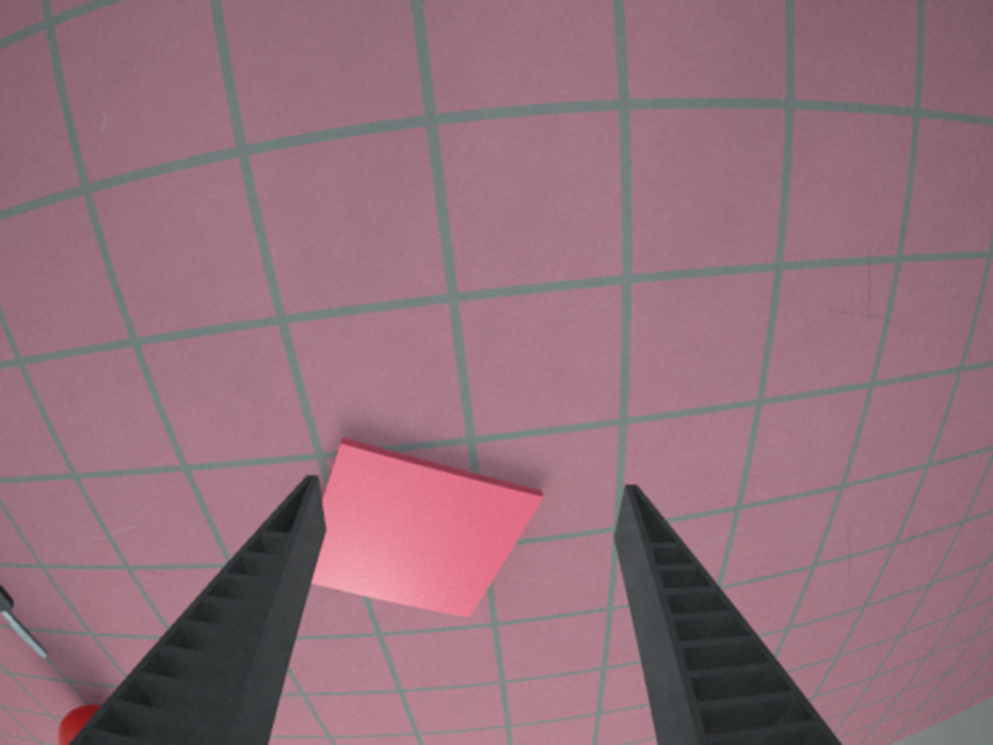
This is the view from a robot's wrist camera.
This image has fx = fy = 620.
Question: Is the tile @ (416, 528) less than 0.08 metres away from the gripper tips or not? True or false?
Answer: true

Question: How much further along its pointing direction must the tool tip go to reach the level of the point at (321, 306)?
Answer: about 22 millimetres

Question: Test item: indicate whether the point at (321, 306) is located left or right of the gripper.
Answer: left

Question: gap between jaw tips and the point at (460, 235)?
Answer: about 64 millimetres

